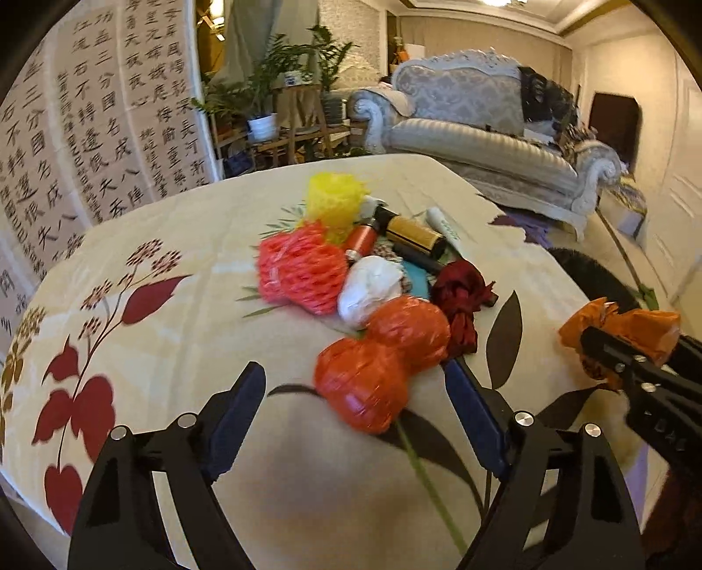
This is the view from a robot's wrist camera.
* **the dark red cloth at pixel <460, 293> depth (from camera) (centimetres):** 16.5
* **estimated 3D distance, the dark red cloth at pixel <460, 293> to the gold bottle at pixel <415, 235> (centimetres):** 7.5
* **depth to pixel <284, 124> (centimetres):** 121.1
* **deeper of the white wad at pixel <372, 285> and the orange-red plastic bag wad at pixel <377, 364>:** white wad
* **farther target (the gold bottle at pixel <415, 235>, the floral tablecloth at pixel <176, 245>):** floral tablecloth
